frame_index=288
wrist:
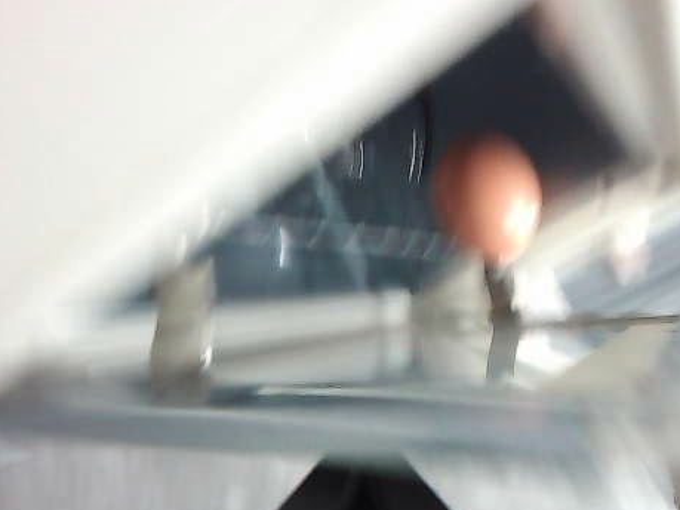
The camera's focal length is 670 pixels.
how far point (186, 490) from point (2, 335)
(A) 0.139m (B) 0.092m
A
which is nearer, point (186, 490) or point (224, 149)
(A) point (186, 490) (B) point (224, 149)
B
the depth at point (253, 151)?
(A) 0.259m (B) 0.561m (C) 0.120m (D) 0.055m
C
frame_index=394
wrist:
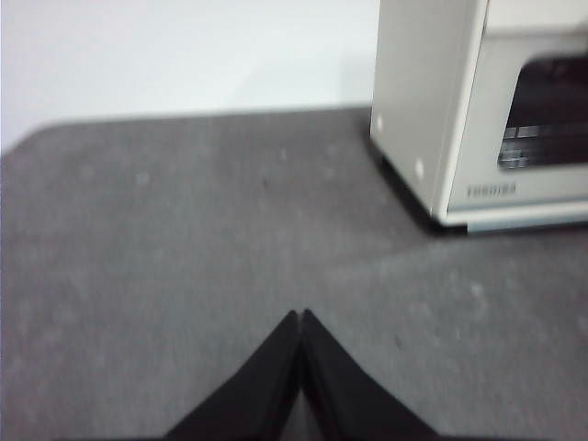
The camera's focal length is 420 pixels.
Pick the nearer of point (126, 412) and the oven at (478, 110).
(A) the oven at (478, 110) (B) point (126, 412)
B
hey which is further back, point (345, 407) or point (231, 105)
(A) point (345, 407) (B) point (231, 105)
B
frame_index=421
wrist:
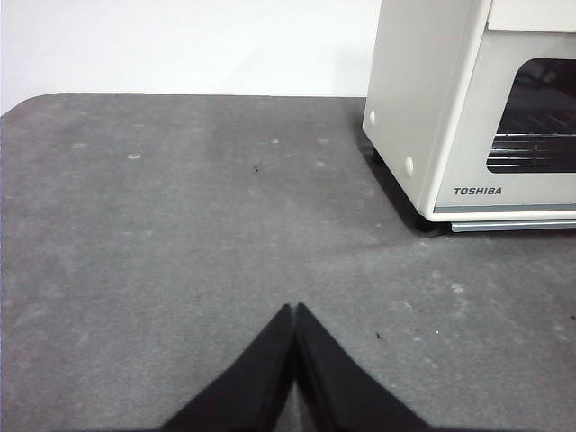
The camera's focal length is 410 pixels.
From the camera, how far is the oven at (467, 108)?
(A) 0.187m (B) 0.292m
B
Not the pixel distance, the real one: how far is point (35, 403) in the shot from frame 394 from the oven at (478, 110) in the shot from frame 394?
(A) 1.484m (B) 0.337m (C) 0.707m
B
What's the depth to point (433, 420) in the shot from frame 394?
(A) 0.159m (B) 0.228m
B
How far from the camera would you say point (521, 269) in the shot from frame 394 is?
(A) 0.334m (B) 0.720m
A
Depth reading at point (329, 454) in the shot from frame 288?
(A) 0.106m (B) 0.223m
A
